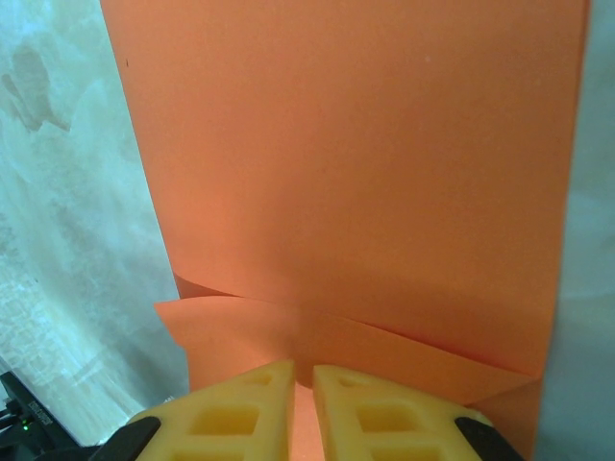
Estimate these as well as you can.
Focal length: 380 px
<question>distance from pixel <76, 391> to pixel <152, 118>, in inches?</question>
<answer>9.6 in</answer>
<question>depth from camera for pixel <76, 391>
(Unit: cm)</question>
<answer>25.3 cm</answer>
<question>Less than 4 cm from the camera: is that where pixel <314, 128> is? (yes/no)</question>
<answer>No</answer>
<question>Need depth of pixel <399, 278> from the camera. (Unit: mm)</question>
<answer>66 mm</answer>
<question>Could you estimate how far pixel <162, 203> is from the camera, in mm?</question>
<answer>101 mm</answer>
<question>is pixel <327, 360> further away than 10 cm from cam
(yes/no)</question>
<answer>No</answer>
